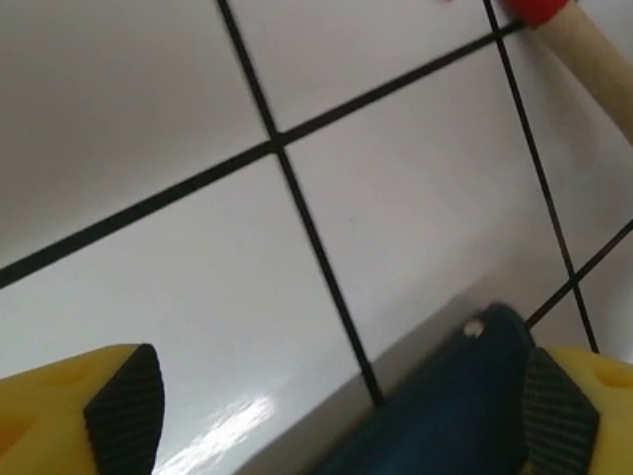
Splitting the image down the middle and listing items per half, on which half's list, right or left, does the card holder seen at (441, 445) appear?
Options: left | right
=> right
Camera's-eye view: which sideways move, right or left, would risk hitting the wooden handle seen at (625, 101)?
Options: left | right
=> right
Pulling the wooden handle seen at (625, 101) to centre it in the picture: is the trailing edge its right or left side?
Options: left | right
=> right
